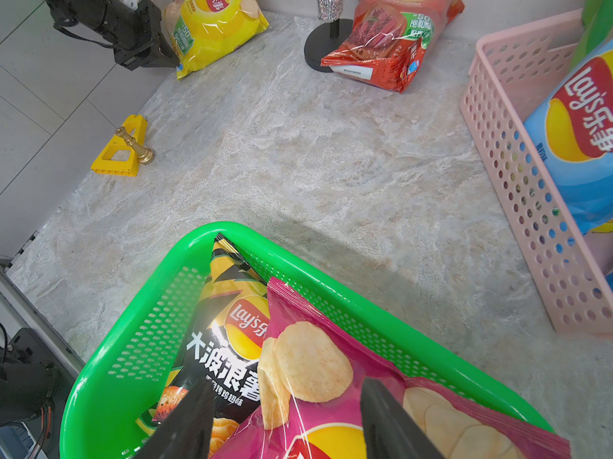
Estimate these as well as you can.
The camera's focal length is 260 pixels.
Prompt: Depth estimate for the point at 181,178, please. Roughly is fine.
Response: Approx. 45 centimetres.

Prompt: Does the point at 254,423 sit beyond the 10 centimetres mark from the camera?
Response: Yes.

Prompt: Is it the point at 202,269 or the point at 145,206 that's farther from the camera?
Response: The point at 145,206.

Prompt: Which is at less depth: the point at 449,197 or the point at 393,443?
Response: The point at 393,443.

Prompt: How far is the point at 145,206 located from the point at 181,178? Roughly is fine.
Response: Approx. 8 centimetres.

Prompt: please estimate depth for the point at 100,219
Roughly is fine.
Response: Approx. 45 centimetres.

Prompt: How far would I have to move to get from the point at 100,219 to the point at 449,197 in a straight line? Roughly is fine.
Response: Approx. 58 centimetres.

